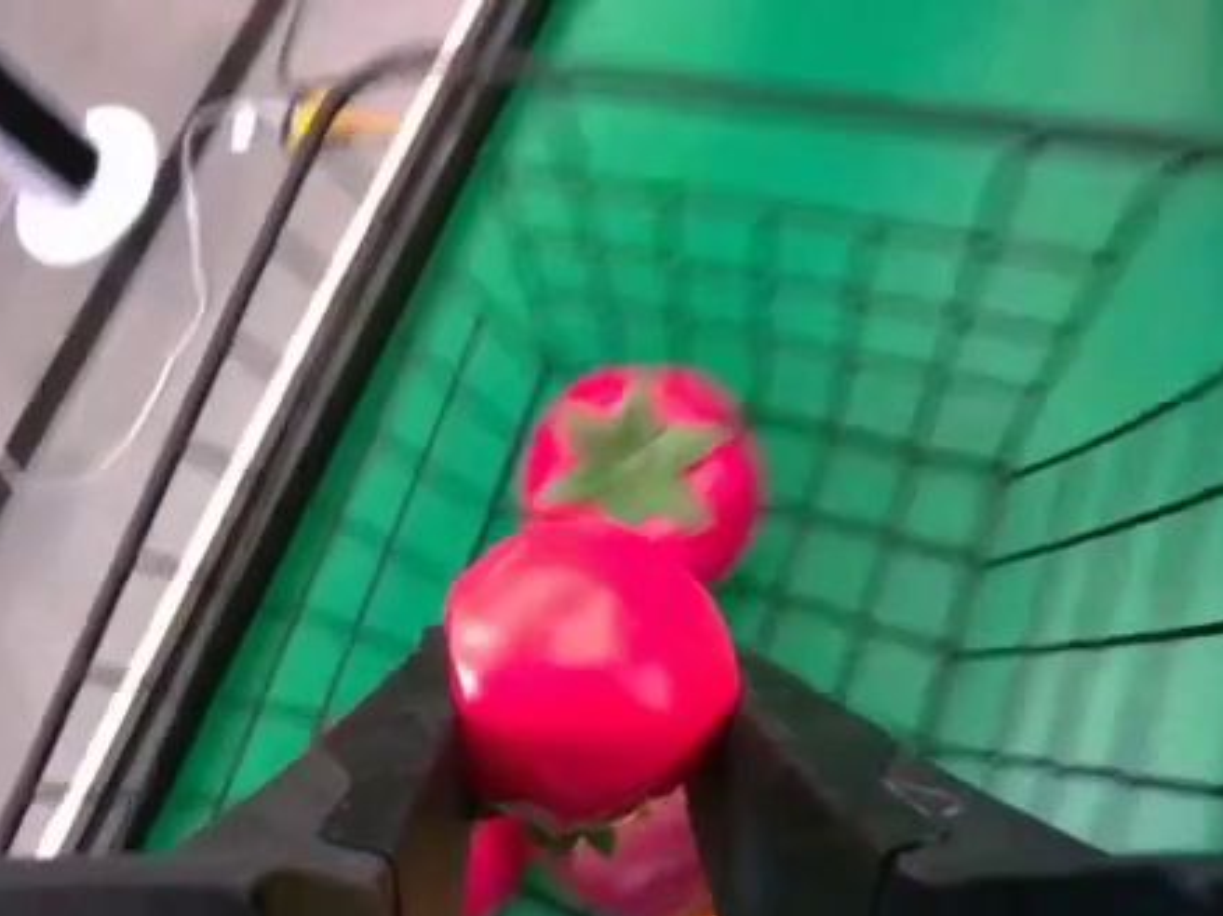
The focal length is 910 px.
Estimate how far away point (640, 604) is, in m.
0.080
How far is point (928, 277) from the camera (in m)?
0.289
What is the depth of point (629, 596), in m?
0.080
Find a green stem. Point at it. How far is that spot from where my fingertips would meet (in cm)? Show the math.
Where the fingertips would meet: at (580, 670), depth ~ 11.0 cm
Green stem: at (635, 459), depth ~ 23.3 cm
Ahead = object depth - fingertip depth = 23.3 - 11.0 = 12.3 cm
Right of the fingertips ~ 2.5 cm
Down from the fingertips ~ -3.2 cm
Distance = sqrt(ahead**2 + right**2 + down**2) = sqrt(12.3**2 + 2.5**2 + (-3.2)**2) = 13.0 cm
